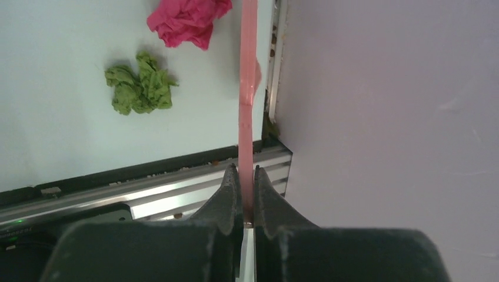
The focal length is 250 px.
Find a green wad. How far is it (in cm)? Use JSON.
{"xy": [142, 94], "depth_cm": 22.5}
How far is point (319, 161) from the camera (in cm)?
30.9
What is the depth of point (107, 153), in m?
0.245
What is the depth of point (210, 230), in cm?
3.4
